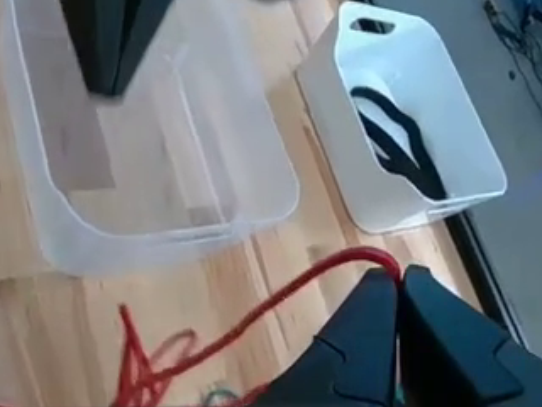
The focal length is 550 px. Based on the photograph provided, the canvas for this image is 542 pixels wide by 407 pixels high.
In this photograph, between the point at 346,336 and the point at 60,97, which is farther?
the point at 60,97

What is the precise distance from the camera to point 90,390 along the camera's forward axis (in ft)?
1.035

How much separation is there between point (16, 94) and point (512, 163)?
8.109ft

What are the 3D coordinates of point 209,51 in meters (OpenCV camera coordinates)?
(-0.050, -0.128, 0.476)

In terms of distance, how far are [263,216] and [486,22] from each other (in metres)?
3.043

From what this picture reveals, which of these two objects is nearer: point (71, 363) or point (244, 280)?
point (71, 363)

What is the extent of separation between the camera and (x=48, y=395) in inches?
11.98

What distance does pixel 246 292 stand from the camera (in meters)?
0.392

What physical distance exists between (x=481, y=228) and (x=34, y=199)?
2.012 meters

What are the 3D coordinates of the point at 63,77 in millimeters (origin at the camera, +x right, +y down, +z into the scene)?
(-137, -85, 392)

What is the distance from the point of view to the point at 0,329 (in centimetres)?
30.8

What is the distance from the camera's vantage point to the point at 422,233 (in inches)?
20.37

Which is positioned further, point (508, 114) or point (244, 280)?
point (508, 114)

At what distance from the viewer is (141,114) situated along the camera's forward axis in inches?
16.23

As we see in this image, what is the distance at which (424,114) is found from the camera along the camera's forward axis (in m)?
0.553

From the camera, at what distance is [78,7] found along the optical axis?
20.8cm

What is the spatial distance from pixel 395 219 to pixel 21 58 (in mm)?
288
